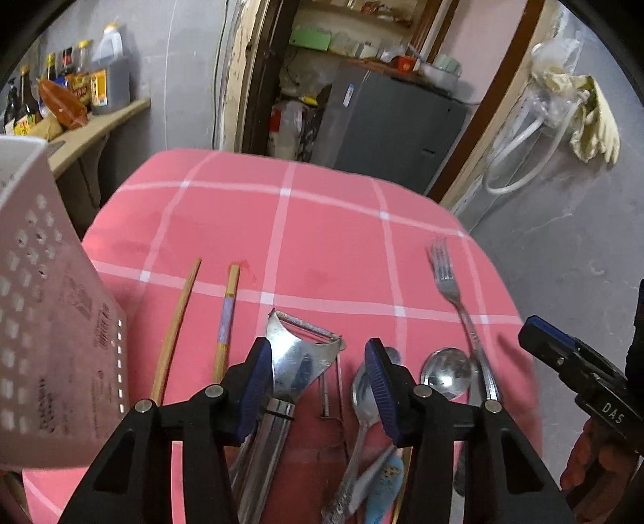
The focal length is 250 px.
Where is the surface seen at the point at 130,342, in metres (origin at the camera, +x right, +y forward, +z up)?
(-0.132, 0.133, -0.043)

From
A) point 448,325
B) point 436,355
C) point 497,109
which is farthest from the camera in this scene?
point 497,109

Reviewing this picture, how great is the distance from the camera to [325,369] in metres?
0.154

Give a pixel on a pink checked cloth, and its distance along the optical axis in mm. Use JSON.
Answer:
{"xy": [322, 225], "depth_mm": 215}

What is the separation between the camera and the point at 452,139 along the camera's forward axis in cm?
85.1

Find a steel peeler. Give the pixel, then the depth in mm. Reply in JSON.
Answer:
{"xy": [294, 358], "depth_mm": 149}

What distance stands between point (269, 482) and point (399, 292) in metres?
0.170

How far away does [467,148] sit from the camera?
0.596 m

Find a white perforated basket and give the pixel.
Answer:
(44,306)

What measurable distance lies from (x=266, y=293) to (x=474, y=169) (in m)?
0.748

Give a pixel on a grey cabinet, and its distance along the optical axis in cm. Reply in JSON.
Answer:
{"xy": [387, 125], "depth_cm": 81.1}

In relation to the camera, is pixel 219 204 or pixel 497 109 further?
pixel 497 109

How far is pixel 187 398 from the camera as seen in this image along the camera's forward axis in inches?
5.00

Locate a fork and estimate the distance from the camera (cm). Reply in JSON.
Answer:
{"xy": [451, 286], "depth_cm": 21.2}

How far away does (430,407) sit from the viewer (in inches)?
2.67

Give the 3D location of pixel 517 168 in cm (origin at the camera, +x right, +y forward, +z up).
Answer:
(60.4, 51.4, 34.3)

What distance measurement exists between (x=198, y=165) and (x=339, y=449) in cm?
29.9

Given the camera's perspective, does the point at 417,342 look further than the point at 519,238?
No

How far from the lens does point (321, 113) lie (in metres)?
1.259

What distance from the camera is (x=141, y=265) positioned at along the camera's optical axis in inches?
6.51

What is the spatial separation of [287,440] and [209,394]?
0.083 meters

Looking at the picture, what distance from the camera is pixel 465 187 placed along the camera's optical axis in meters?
0.647
